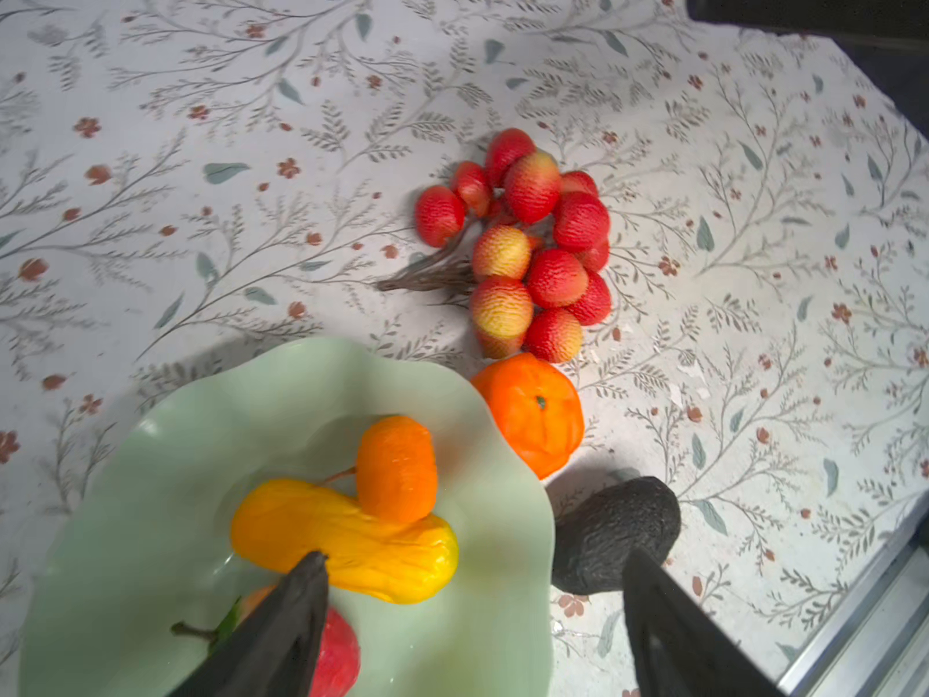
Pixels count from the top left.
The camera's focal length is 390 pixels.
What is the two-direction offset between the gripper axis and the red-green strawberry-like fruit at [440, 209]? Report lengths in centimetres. Left 2.0 centimetres, then up 4.7 centimetres.
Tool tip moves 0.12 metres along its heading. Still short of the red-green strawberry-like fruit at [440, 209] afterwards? Yep.
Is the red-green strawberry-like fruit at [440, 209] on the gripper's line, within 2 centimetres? Nope.
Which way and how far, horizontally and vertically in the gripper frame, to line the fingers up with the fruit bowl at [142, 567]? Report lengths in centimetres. Left 15.8 centimetres, then down 8.5 centimetres.
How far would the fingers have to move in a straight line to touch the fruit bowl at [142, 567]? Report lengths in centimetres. 19.1 centimetres.
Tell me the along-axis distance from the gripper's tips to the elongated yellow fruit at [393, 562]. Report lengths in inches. 2.8 inches.
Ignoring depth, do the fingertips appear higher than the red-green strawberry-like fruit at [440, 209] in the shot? Nope.
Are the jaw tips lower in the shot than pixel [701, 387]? Yep.
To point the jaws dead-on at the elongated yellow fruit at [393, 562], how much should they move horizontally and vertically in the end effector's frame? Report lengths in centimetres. Left 3.9 centimetres, then down 9.3 centimetres.
